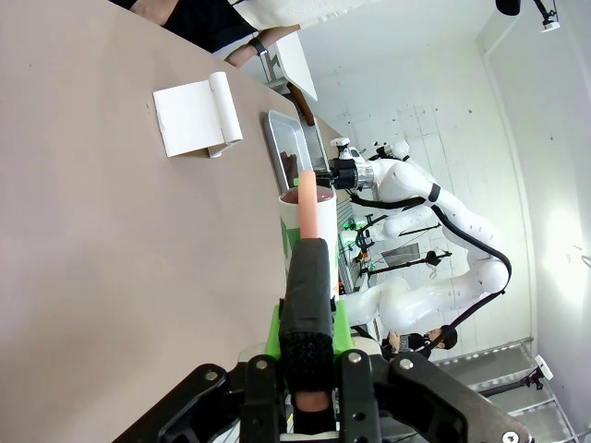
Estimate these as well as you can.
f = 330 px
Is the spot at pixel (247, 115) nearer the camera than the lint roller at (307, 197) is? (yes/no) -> no
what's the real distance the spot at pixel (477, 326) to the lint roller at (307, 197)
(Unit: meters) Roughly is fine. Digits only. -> 4.68
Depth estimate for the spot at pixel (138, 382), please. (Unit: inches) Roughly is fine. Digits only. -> 12
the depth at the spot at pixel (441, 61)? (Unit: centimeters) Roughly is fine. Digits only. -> 357
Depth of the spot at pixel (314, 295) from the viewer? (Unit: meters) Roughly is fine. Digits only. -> 0.11
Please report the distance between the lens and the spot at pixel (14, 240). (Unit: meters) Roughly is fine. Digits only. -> 0.20
